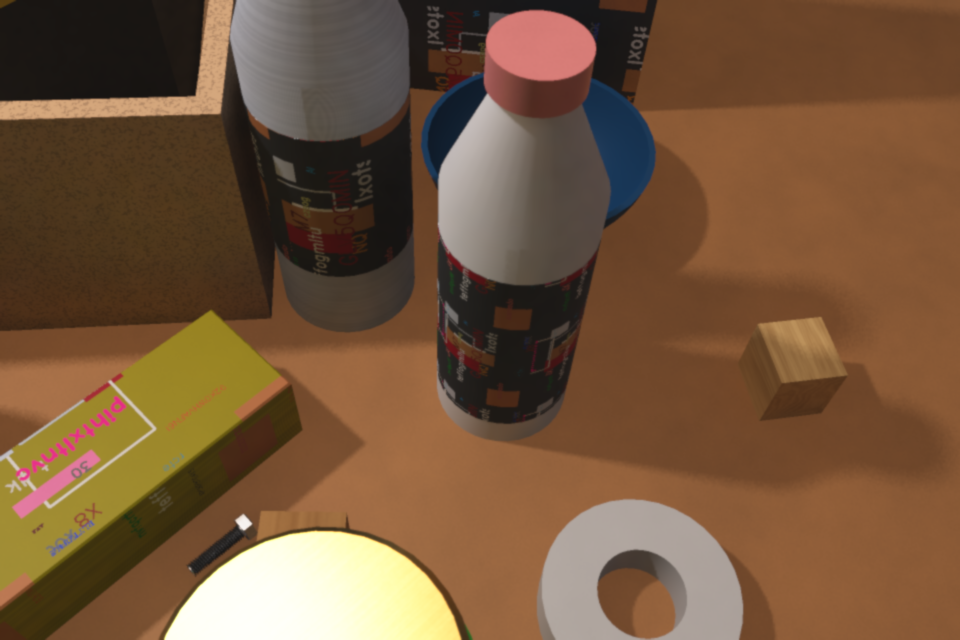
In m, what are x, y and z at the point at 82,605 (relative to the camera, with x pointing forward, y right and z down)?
(0.325, -0.143, 0.103)

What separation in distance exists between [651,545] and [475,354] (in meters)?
0.095

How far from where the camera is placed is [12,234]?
0.347 meters

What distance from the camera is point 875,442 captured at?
1.252ft

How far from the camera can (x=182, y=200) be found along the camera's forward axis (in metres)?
0.340

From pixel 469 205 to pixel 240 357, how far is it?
0.413ft

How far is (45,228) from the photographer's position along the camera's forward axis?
13.60 inches

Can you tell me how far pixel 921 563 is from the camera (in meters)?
0.351

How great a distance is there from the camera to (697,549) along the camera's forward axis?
13.02 inches

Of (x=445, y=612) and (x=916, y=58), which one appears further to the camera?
(x=916, y=58)

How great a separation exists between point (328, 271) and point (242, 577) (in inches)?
7.52

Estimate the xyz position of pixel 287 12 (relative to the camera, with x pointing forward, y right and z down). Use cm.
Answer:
(27.7, -5.9, -9.4)

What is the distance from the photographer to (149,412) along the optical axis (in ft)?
1.091

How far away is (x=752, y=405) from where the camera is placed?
390 mm

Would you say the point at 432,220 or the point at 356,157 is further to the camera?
the point at 432,220

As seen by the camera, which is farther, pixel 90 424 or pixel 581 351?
pixel 581 351

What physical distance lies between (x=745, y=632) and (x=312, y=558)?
203 mm
